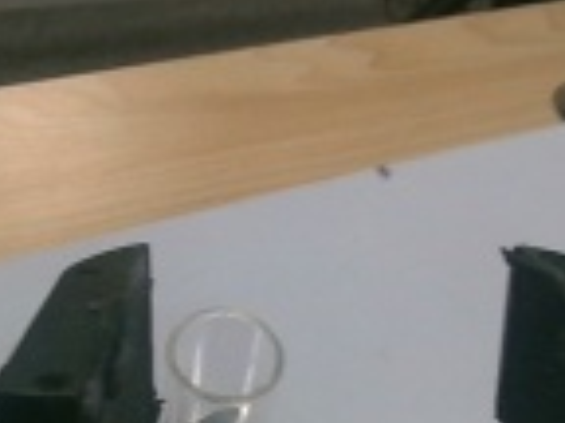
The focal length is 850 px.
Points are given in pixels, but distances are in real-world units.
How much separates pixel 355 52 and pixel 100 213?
162 mm

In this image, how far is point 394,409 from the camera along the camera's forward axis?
24.2 cm

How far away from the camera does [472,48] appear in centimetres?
43.0

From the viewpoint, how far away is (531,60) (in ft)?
1.42

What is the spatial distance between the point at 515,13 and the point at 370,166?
0.17 metres

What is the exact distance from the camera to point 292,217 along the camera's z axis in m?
0.29

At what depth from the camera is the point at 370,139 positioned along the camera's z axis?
0.36 meters

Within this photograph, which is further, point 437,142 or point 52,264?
point 437,142

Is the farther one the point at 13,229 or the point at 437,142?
the point at 437,142

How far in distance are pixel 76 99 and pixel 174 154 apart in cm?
4.7

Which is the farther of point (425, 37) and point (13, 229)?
point (425, 37)

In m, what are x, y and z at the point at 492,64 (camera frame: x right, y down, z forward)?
(0.100, -0.069, 0.423)

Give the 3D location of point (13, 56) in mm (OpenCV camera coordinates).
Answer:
(-444, -253, 1415)

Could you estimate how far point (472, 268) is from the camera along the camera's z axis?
0.954 ft

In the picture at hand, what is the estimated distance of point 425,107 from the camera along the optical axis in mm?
387

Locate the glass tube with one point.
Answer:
(221, 421)

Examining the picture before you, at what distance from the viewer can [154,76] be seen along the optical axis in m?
0.36

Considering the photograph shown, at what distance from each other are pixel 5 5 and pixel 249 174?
1.31 metres
